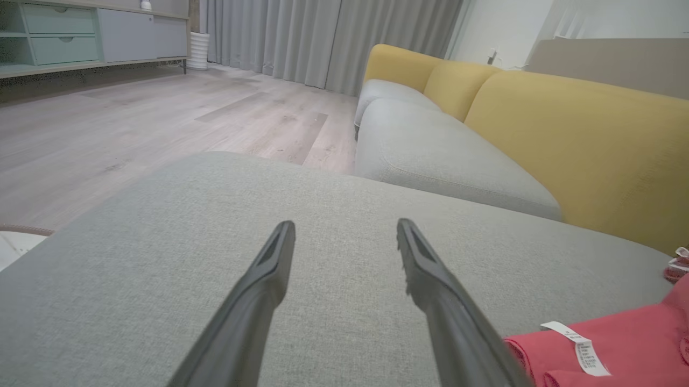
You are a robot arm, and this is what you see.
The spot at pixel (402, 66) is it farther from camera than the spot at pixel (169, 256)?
yes
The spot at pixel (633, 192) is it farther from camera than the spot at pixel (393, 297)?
yes
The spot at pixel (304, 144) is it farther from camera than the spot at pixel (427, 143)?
yes
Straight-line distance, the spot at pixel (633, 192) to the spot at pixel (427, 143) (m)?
approximately 0.536 m
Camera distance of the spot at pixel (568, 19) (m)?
approximately 1.499 m
